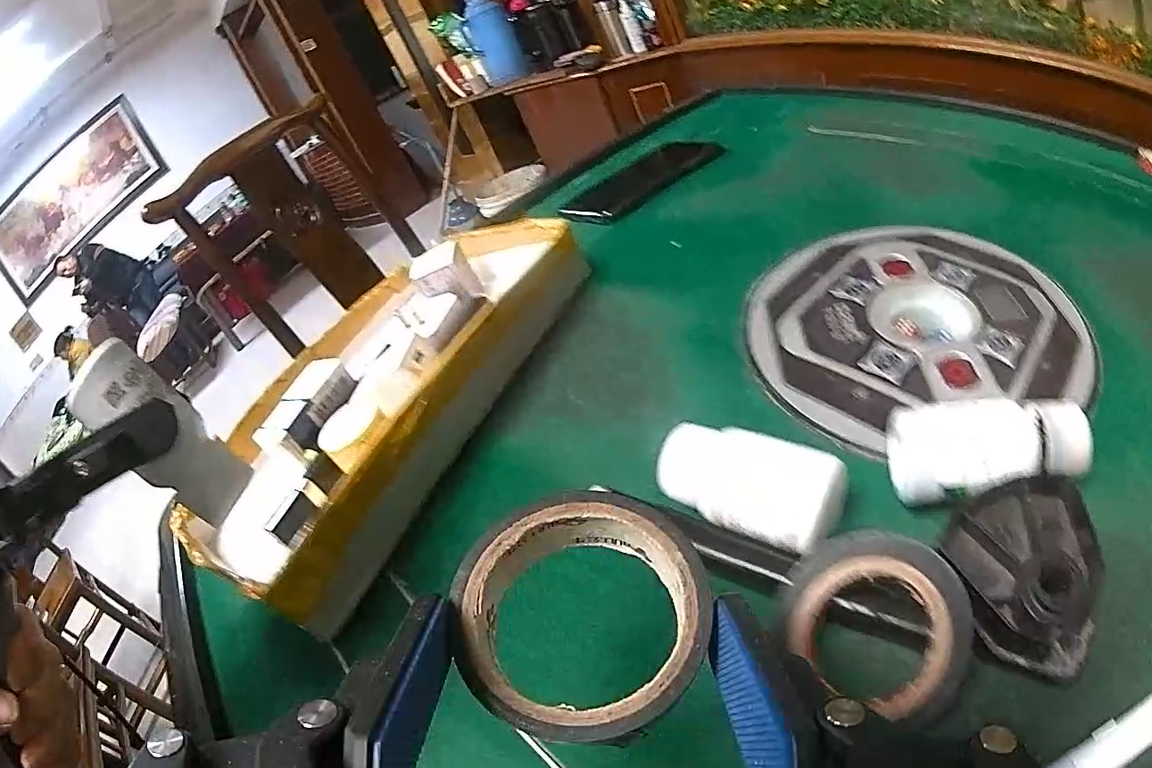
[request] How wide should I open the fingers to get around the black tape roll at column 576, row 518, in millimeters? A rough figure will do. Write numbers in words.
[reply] fifty-five millimetres
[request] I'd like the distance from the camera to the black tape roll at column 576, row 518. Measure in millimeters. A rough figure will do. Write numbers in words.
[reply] one hundred twenty-nine millimetres
